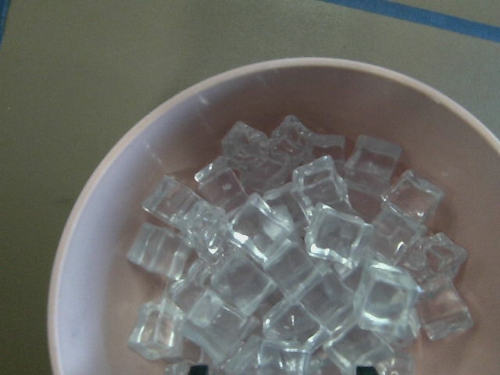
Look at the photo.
Give me the width of the ice at (x=445, y=316), please.
2.2cm
Tell me the distance between the camera and the ice at (x=445, y=316).
18.3cm
